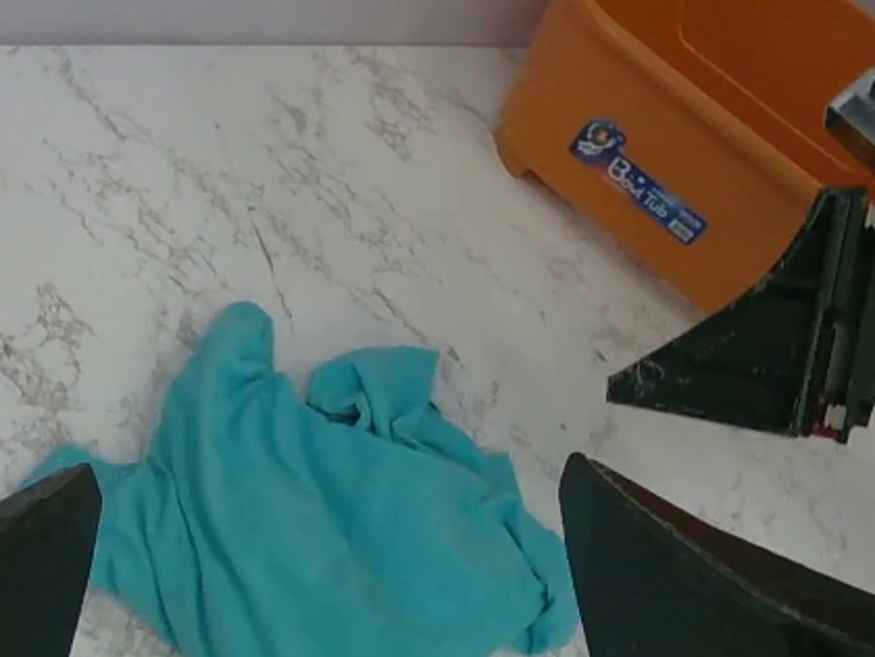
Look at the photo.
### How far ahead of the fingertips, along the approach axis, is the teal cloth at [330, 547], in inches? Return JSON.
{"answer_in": 5.3}

